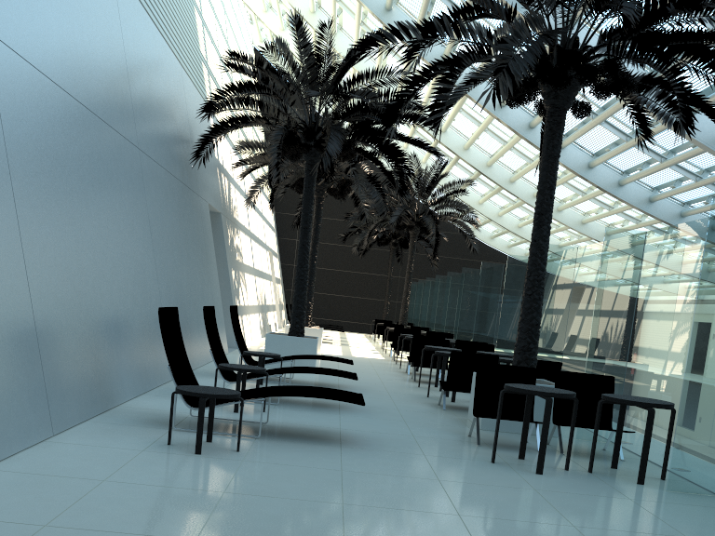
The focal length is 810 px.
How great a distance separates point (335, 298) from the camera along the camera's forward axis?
4086 centimetres

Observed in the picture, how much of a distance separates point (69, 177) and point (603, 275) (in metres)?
6.20

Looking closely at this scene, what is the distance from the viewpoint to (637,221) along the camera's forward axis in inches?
1008

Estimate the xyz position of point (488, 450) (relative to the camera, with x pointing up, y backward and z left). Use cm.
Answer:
(-192, -839, -139)

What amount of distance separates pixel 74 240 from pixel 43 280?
1156mm

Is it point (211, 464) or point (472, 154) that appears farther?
point (472, 154)

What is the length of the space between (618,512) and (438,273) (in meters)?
35.1

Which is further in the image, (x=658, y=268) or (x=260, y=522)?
(x=658, y=268)

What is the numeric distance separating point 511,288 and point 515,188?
13.3 m

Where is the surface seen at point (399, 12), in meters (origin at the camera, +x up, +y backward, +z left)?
(6.49, -22.48, -1.11)

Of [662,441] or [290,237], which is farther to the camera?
[290,237]

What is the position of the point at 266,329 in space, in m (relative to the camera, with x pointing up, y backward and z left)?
(-2.15, -28.29, 3.15)

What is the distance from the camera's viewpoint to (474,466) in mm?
7387

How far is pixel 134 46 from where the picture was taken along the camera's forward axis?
12.7 metres

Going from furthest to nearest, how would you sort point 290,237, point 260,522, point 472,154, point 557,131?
point 290,237, point 472,154, point 557,131, point 260,522

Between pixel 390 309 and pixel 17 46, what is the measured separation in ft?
111

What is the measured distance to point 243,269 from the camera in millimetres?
23403

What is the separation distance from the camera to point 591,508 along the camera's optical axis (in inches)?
241

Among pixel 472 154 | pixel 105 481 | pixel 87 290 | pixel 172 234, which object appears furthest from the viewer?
pixel 472 154

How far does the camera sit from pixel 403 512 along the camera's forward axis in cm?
538

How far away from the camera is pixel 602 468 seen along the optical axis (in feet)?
26.3

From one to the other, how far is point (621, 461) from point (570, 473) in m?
1.38

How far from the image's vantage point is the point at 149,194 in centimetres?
1214
